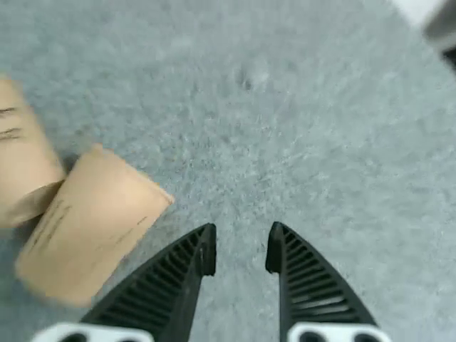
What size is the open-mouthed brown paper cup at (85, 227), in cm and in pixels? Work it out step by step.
Real size ~ 9.2 cm
Opposite edges: (34, 290), (134, 170)
Size in pixels = sqrt((134 - 34)**2 + (290 - 170)**2) = 156 px
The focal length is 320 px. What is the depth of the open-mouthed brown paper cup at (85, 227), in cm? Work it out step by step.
Distance = focal length * real size / size in pixels = 320 * 9.2 / 156 = 18.9 cm
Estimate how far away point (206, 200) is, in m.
0.273
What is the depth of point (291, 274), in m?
0.098
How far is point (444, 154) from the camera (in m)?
0.322
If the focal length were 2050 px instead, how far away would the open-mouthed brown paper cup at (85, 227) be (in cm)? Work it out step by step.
Distance = focal length * real size / size in pixels = 2050 * 9.2 / 156 = 120.9 cm
